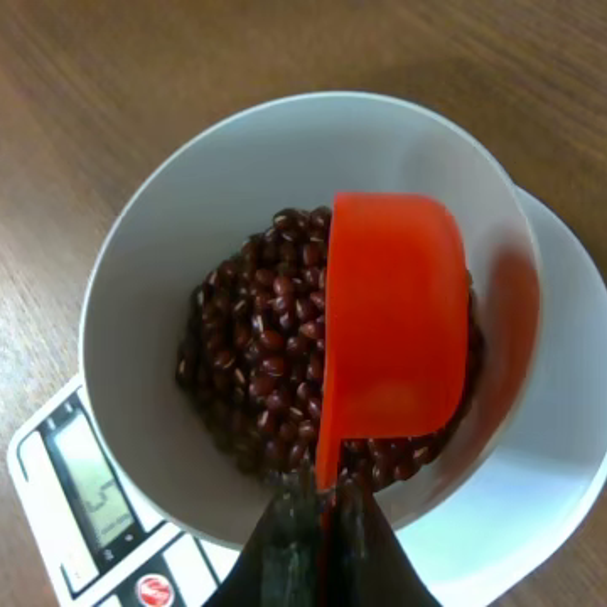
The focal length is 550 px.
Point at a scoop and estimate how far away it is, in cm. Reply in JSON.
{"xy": [395, 267], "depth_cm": 10.5}
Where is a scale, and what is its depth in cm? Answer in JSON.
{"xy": [125, 562], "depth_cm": 19.3}
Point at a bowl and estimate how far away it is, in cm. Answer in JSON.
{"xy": [309, 145], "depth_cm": 16.6}
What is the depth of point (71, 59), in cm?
32.3
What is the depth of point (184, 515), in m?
0.126
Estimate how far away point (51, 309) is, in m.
0.263
